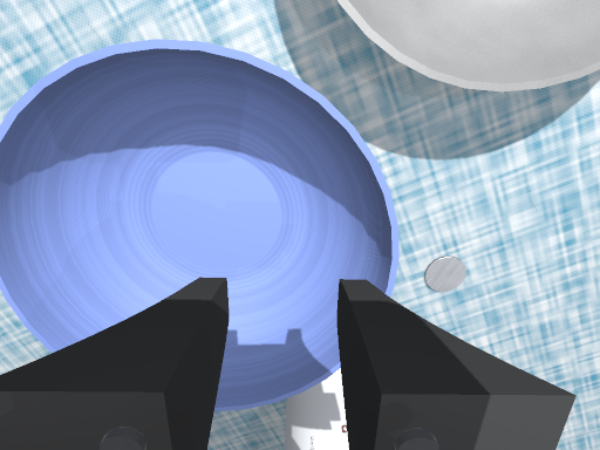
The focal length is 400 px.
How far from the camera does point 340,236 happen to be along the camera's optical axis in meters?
0.22

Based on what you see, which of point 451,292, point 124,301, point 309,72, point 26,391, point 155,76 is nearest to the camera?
point 26,391

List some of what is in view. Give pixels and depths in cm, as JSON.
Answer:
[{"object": "coin", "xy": [445, 273], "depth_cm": 24.8}, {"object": "bowl", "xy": [191, 200], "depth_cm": 22.6}]

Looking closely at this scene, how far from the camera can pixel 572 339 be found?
0.27m

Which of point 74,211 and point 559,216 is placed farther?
point 559,216

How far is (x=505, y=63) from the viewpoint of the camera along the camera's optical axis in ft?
0.55

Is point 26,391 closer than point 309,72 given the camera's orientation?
Yes

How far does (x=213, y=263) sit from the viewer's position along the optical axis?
242mm

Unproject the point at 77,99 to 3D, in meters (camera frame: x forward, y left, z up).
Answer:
(0.169, 0.093, 0.053)

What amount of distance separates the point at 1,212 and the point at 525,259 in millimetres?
279

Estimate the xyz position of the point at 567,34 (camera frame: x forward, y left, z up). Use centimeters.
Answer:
(16.9, -11.3, 8.0)

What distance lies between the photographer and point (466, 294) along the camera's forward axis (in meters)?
0.26

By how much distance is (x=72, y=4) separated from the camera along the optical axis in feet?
0.62

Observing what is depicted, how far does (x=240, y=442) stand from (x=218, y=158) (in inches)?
8.93

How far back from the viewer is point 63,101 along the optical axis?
0.17 metres

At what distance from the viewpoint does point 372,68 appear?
201mm

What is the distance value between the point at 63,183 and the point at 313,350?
0.506ft

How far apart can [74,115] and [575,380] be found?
0.35m
